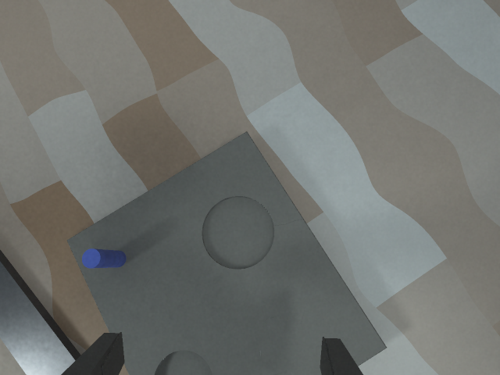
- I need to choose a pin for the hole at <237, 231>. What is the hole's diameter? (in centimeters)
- approximately 3.7 cm
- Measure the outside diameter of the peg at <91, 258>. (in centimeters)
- approximately 0.8 cm
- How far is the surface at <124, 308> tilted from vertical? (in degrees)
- approximately 90°
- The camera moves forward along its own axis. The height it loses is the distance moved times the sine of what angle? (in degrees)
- approximately 77°
